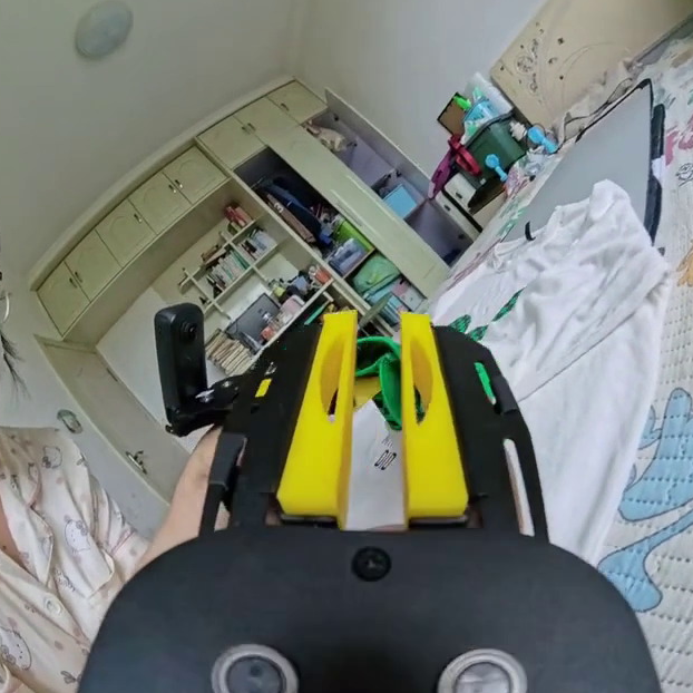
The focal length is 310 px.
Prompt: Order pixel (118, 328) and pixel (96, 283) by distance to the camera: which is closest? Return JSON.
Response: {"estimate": "pixel (96, 283)"}

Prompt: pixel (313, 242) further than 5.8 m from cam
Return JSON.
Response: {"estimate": false}

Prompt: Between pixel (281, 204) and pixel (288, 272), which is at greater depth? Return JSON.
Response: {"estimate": "pixel (288, 272)"}

